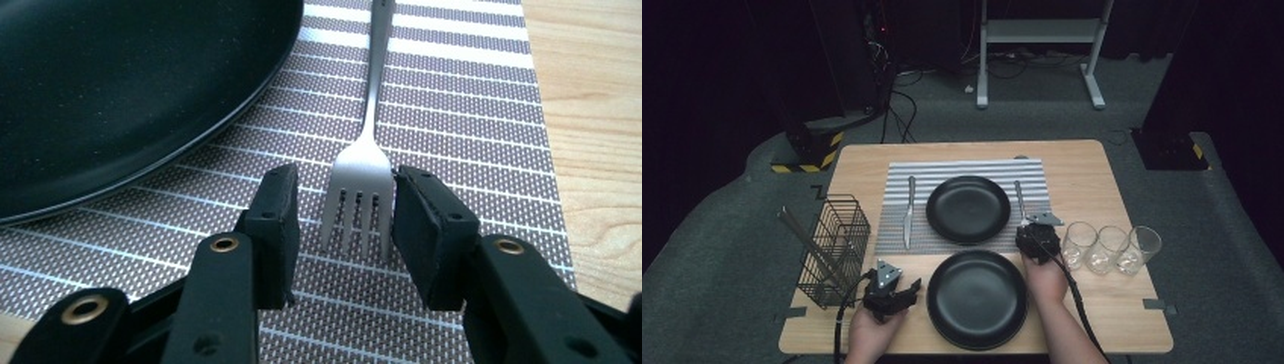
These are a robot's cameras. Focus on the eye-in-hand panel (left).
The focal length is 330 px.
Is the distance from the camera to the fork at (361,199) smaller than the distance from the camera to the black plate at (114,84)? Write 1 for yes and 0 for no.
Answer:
1
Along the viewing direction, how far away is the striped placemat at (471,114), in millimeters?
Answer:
145 mm
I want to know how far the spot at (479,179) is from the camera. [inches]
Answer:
5.0 in
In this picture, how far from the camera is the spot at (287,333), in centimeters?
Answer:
10.0 cm
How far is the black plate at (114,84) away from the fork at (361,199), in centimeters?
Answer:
12.3 cm
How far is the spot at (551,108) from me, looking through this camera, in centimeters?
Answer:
14.7 cm
